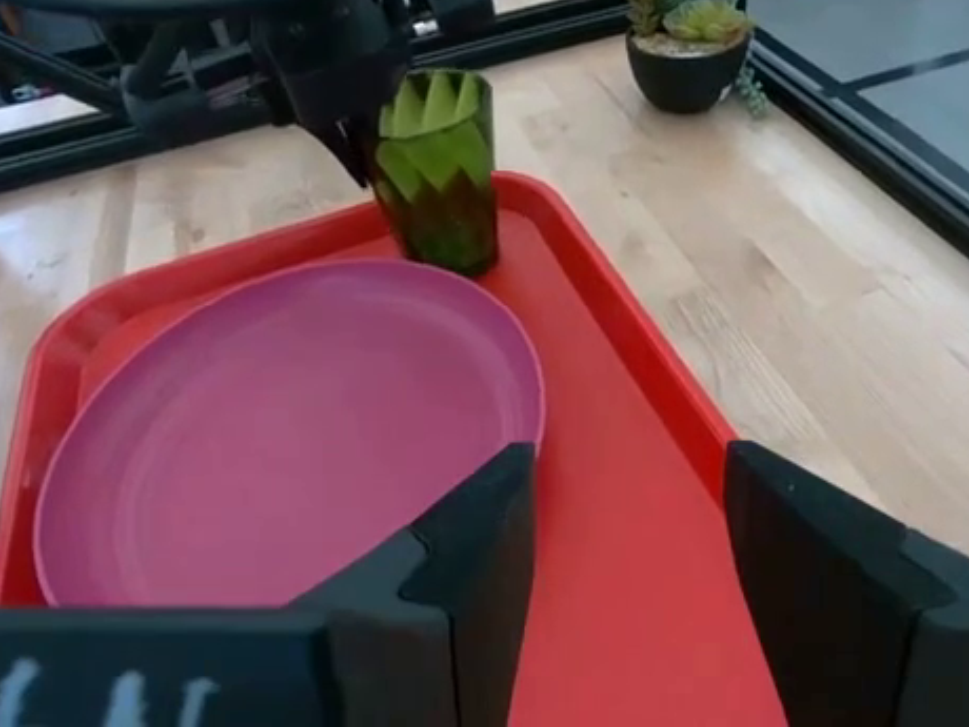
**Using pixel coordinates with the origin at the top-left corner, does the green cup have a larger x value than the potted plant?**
No.

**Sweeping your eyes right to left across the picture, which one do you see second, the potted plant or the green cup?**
The green cup.

